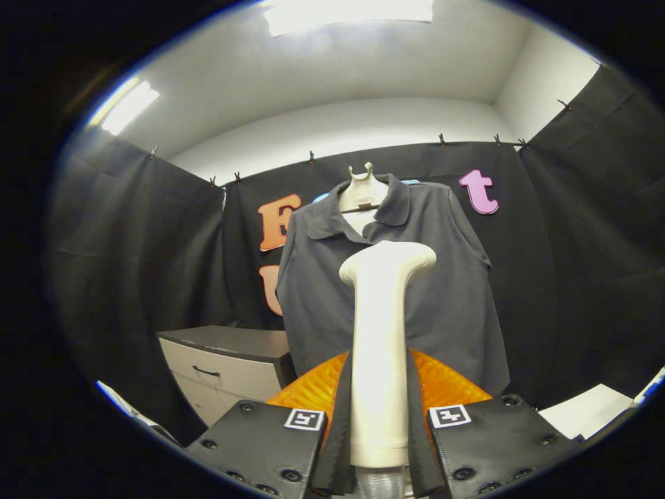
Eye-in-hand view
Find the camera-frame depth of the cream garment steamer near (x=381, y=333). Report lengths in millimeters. ~112 mm
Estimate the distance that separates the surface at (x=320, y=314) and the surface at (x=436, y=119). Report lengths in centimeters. ~226.0 cm
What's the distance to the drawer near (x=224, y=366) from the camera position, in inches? ~18.2 in
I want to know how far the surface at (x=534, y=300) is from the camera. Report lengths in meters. ~0.702 m
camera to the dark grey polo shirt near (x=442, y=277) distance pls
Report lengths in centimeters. ~37.2 cm
